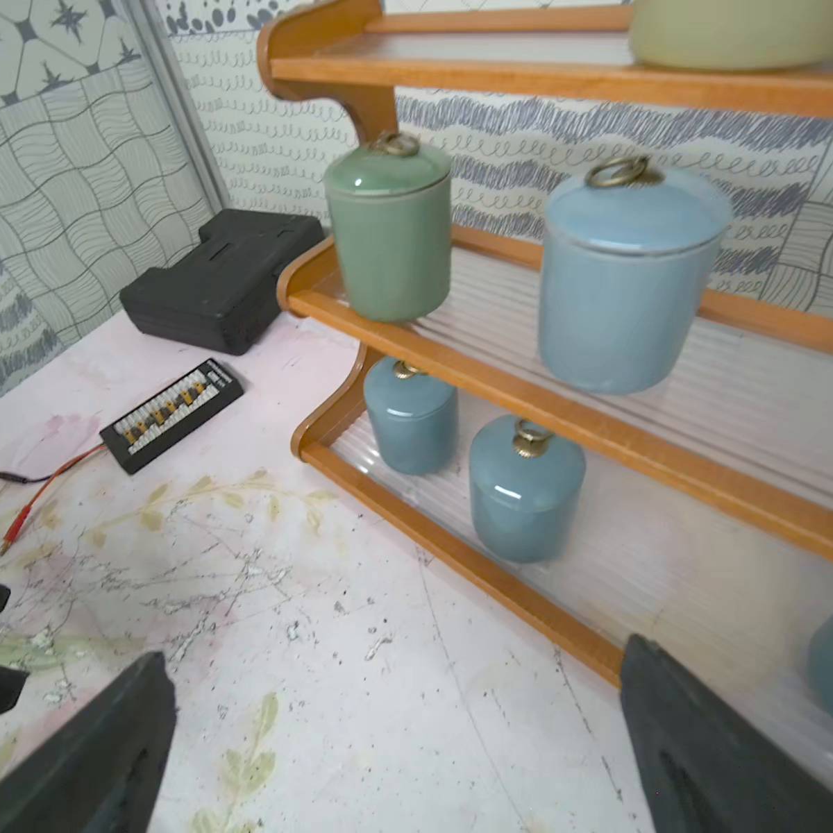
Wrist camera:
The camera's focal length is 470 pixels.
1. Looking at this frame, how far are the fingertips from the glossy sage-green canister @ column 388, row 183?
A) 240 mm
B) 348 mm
A) 240 mm
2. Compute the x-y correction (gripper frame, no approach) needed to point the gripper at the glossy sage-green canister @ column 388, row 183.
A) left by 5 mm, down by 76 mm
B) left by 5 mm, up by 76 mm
B) left by 5 mm, up by 76 mm
